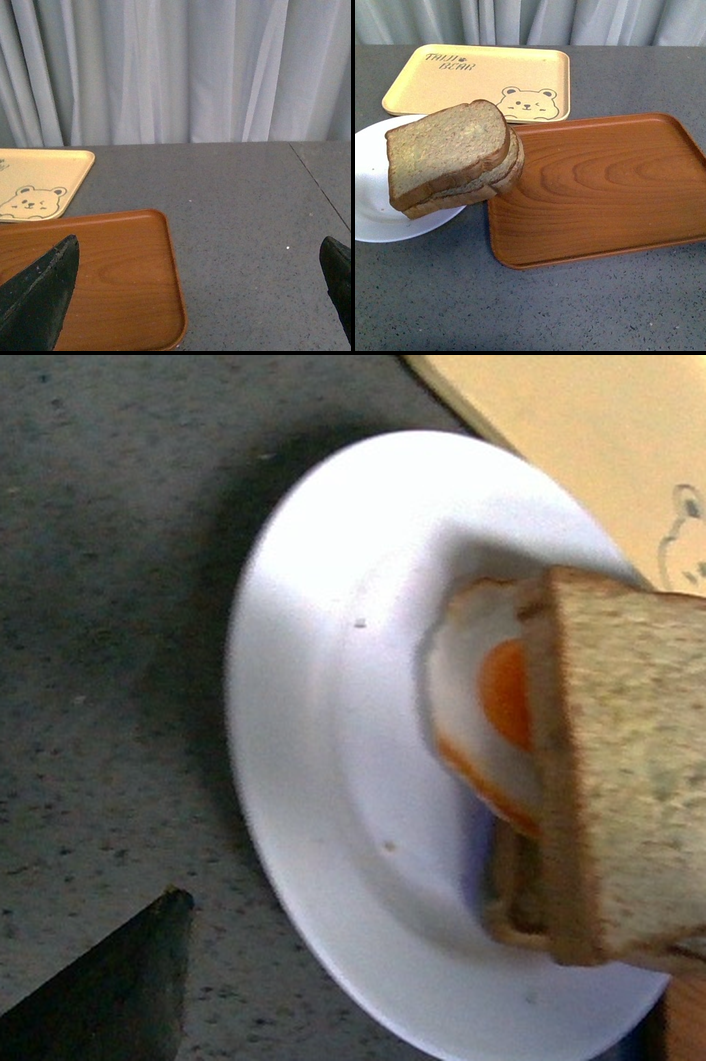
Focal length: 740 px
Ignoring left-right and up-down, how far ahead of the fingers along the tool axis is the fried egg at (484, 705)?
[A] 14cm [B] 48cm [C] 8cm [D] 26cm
[A] 14cm
